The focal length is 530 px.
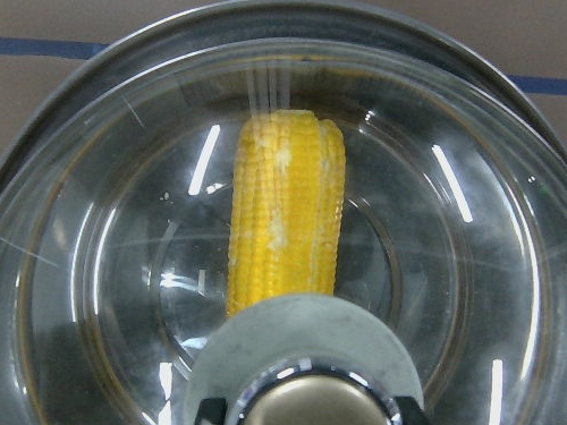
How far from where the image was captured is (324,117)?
234 mm

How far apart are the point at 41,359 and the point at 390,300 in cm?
16.9

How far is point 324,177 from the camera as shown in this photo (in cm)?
22.9

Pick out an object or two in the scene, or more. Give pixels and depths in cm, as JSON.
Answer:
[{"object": "corn", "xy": [287, 219], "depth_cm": 22.7}]

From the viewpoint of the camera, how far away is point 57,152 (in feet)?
0.589

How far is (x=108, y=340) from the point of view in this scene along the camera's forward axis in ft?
0.803

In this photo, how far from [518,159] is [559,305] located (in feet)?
0.201

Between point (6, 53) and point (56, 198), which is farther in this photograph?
point (6, 53)

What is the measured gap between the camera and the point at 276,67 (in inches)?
7.63

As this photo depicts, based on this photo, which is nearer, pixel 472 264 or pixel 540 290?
pixel 540 290

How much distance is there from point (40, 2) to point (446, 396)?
1.011 feet

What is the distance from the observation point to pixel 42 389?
0.199 m

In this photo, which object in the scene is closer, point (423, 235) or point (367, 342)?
point (367, 342)

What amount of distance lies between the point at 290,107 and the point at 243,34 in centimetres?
5.0

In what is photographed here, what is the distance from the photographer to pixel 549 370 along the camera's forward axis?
210 millimetres

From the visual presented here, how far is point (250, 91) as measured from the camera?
20.9 centimetres

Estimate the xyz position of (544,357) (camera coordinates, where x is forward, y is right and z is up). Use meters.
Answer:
(0.212, 0.105, -0.058)

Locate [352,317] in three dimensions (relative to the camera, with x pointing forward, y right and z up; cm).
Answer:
(14.6, 1.9, -2.9)
